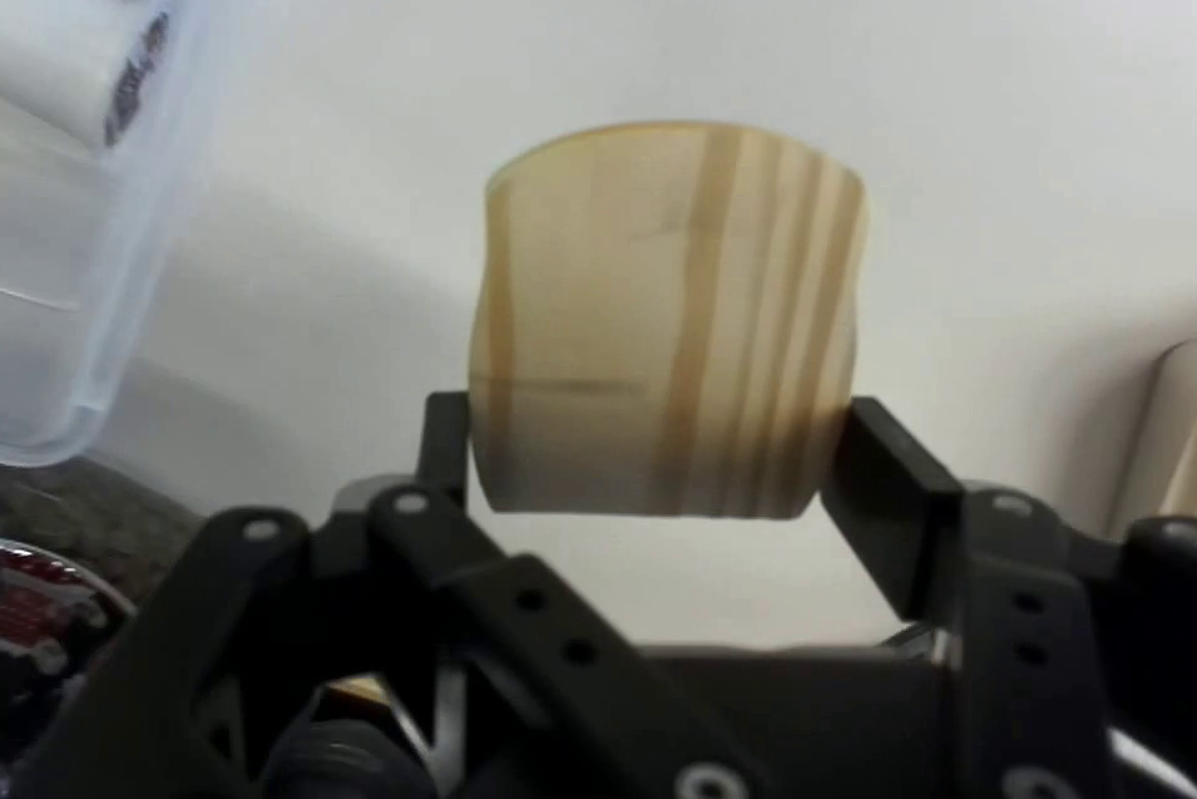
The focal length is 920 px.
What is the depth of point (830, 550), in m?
0.409
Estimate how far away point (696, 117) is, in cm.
31.0
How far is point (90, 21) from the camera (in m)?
0.239
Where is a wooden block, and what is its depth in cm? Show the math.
Position in the image: (662, 343)
Edges: (478, 312), (853, 324)
Size in pixels = √((853 - 478)² + (324 - 312)²) = 375 px
Real size ≈ 6.0 cm
Distance from the camera = focal length × real size / size in pixels = 920 × 6.0 / 375 = 14.7 cm
